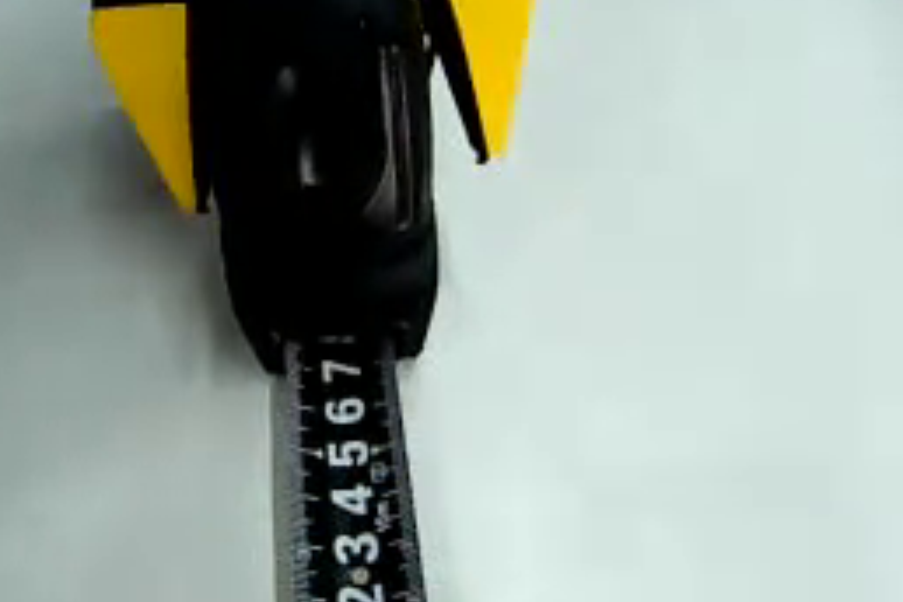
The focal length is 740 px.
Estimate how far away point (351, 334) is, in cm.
16.1
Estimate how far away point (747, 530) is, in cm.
13.8
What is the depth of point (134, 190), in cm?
22.2
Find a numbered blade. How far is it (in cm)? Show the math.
Position in the image: (355, 565)
Endpoints: (291, 539), (410, 528)
Size in the image = √((410 - 291)² + (539 - 528)²) = 120 px
Real size ≈ 2.2 cm
Distance from the camera = focal length · real size / size in the image = 740 · 2.2 / 120 = 13.6 cm
